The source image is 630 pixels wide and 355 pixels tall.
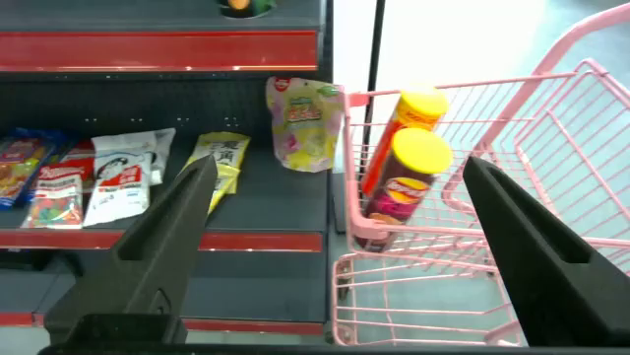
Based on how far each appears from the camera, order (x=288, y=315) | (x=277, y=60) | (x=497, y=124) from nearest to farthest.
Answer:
(x=277, y=60) → (x=497, y=124) → (x=288, y=315)

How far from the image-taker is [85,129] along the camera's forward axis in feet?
2.79

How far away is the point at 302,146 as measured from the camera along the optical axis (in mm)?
724

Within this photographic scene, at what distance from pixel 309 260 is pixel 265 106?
523 millimetres

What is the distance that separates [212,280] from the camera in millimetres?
1009

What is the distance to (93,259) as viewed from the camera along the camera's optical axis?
1.05m

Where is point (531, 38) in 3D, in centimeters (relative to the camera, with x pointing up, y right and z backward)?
(104.6, 160.7, -236.0)

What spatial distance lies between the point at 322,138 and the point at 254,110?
0.20 metres

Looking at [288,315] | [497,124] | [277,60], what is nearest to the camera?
[277,60]

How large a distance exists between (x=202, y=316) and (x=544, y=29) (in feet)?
9.87

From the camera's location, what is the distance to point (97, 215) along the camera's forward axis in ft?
2.23

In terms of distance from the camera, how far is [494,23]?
8.230ft

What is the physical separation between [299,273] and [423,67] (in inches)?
68.33

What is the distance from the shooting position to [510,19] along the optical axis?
2.56m

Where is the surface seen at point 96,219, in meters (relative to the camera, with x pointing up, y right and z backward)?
(-0.082, -0.458, -0.679)

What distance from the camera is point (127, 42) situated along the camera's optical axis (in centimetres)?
35.1

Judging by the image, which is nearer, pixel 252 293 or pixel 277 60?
pixel 277 60

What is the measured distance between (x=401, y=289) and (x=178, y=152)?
82.8 cm

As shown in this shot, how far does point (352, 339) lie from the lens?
910mm

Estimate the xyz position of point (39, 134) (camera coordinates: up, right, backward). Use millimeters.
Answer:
(118, -704, -824)

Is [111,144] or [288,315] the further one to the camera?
[288,315]

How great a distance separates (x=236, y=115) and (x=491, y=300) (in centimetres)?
102.2

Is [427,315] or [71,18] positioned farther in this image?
[427,315]
